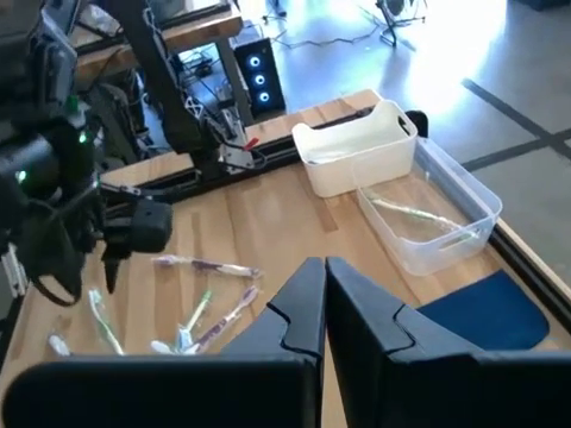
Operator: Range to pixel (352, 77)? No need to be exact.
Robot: 275 cm.
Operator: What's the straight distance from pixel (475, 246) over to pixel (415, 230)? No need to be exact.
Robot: 9 cm.
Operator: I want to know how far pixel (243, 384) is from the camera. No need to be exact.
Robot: 3 cm.
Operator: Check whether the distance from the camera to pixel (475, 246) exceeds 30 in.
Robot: No.
